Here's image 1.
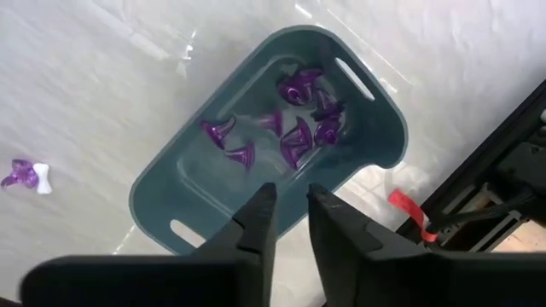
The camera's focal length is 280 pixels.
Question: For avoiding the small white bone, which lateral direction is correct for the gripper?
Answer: right

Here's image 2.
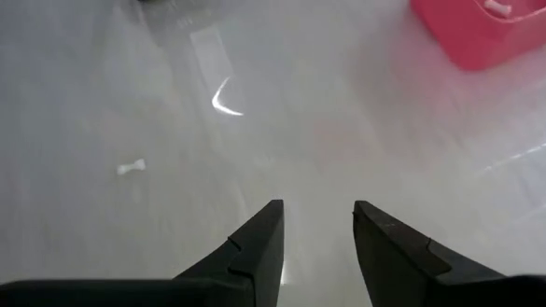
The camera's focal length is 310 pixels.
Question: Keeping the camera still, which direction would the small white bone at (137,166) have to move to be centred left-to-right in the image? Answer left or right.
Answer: right

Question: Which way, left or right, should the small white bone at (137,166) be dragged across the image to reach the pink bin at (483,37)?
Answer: right

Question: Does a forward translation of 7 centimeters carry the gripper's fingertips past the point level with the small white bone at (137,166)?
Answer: no

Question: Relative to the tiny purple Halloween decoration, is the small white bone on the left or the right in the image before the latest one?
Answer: left

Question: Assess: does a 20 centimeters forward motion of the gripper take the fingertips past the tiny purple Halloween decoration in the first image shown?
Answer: yes

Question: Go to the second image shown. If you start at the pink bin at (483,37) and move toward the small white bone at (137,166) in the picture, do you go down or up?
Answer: down

